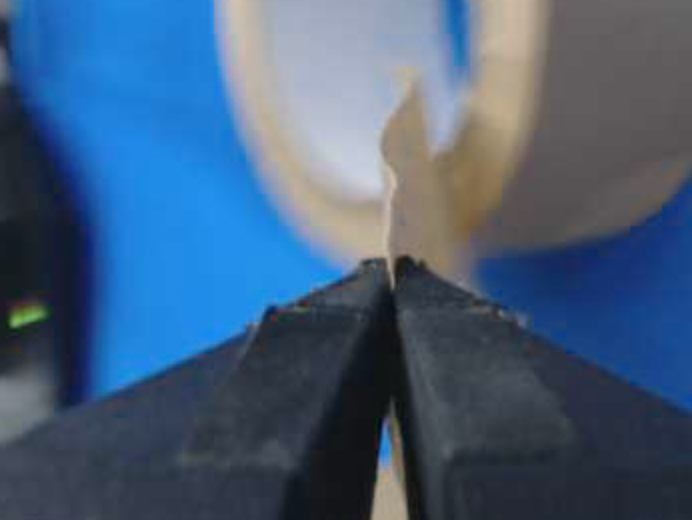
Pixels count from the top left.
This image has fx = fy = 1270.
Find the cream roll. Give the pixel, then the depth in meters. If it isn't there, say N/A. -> (567, 19), 0.200 meters
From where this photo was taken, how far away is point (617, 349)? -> 0.265 meters
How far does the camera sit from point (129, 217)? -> 0.464 meters
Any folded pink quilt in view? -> No
